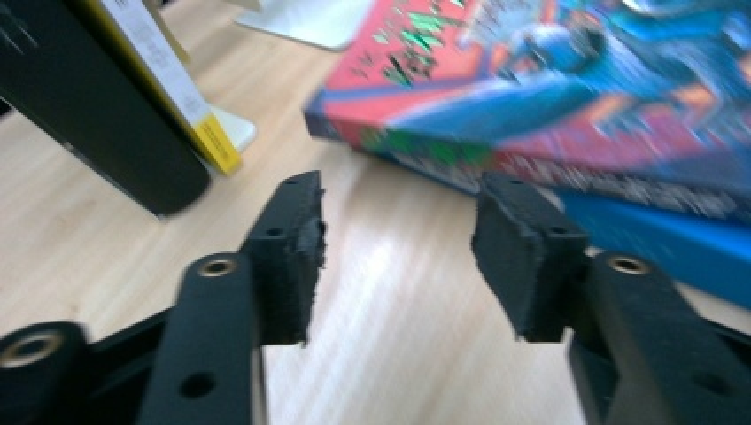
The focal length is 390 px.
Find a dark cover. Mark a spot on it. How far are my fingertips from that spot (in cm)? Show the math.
Where the fingertips would meet: pixel (409, 219), depth ≈ 11.2 cm
Dark cover: pixel (66, 85), depth ≈ 15.6 cm
Forward = object depth − fingertip depth = 15.6 − 11.2 = 4.4 cm
Right of the fingertips ≈ -13.6 cm
Down from the fingertips ≈ -5.4 cm
Straight-line distance = √(forward² + right² + down²) = √(4.4² + (-13.6)² + (-5.4)²) = 15.3 cm
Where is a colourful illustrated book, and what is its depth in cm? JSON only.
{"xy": [583, 94], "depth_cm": 14.8}
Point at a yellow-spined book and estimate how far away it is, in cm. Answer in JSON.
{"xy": [121, 20], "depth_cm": 15.6}
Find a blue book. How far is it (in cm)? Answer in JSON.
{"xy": [696, 247], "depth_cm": 12.9}
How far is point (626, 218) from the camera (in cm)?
13.9
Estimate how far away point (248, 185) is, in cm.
22.5
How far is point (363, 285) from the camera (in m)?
0.174
